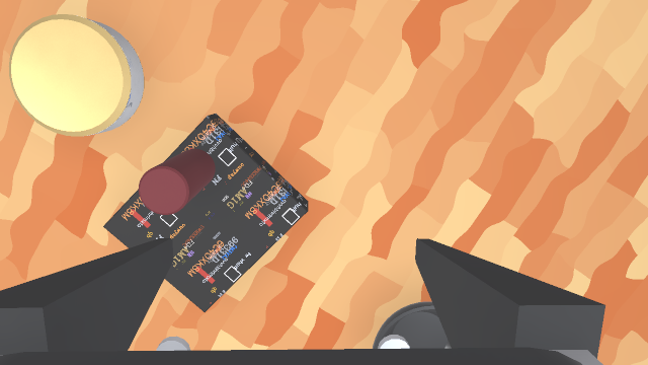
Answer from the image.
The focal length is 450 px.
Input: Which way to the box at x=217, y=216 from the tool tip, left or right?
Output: Left
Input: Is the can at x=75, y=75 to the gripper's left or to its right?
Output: Left
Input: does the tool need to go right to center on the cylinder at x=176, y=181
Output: No
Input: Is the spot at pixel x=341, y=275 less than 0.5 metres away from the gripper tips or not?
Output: Yes
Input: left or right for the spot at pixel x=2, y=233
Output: Left
